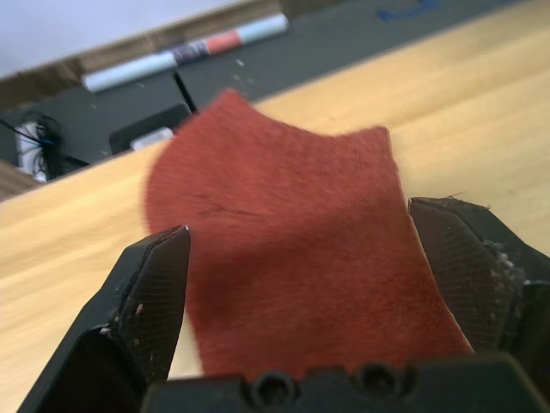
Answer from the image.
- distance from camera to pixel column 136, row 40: 915 mm
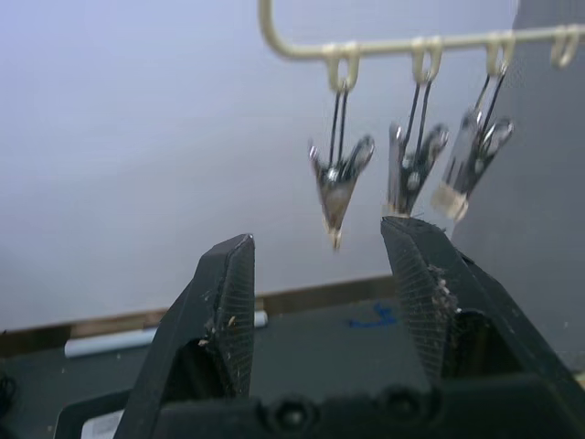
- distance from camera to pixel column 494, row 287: 69 mm
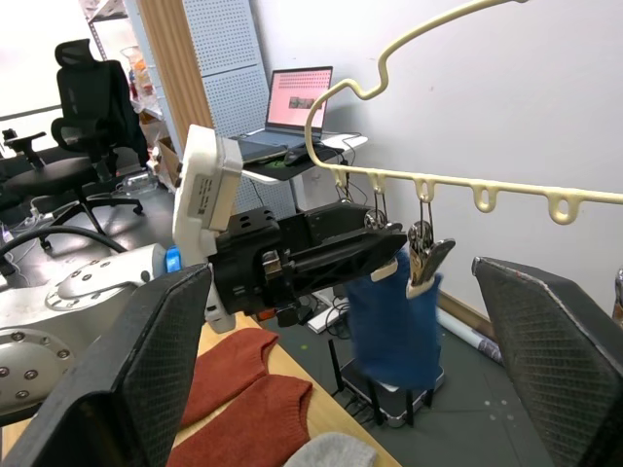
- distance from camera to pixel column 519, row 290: 84 mm
